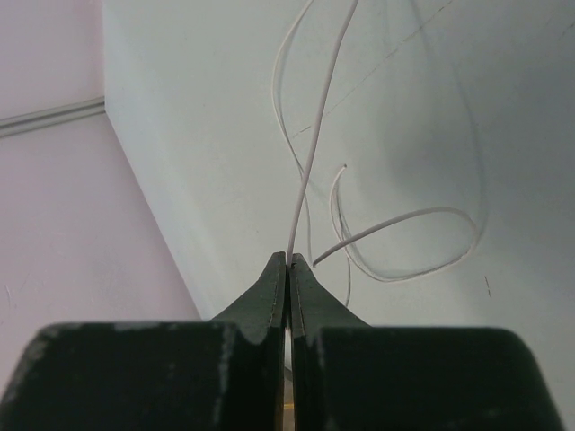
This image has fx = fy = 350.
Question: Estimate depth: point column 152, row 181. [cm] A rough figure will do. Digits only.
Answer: 69

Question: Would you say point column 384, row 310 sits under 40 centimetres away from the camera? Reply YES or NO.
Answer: YES

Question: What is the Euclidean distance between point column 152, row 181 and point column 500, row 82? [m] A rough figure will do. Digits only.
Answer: 0.66

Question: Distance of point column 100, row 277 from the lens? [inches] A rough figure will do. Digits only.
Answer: 33

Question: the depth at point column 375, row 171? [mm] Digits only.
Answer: 190

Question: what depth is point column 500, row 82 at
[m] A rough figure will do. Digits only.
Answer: 0.12

